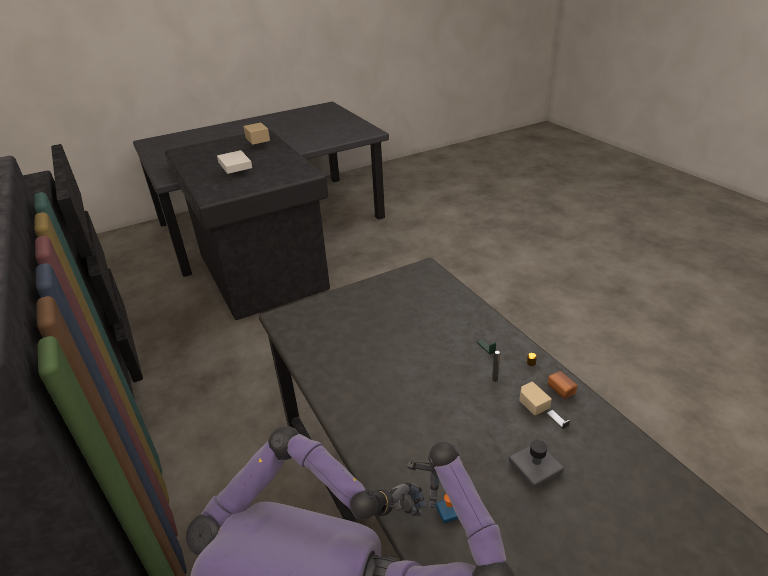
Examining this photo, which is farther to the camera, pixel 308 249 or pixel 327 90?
pixel 327 90

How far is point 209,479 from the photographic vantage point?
2690mm

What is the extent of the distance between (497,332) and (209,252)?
232.7 cm

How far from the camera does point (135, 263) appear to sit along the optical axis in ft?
14.467

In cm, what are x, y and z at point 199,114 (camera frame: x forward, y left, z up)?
(478.8, 159.0, 149.6)

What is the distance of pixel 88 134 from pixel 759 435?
4.966 m

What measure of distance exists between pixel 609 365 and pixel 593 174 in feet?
9.080

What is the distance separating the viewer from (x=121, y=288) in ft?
13.519

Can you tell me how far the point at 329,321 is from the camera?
236.4cm

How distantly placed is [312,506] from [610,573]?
1458mm

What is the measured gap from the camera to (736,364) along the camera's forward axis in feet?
10.367

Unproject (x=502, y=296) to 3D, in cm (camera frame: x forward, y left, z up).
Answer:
(380.7, -81.2, -5.8)

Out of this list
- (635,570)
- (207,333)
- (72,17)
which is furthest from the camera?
(72,17)

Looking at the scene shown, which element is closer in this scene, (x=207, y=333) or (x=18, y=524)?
(x=18, y=524)

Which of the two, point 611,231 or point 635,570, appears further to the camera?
point 611,231

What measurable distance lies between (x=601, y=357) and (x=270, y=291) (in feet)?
6.987

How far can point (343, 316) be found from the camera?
238.8cm

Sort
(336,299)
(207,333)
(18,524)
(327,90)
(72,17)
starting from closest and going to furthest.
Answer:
(18,524), (336,299), (207,333), (72,17), (327,90)

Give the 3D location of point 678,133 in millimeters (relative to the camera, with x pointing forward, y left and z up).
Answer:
(5254, -2786, 1461)

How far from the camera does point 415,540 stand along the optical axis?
153.4 centimetres

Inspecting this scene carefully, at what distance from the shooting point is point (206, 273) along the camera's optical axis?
13.896 ft

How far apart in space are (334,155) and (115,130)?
190.7 cm

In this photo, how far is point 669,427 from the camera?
9.233 feet
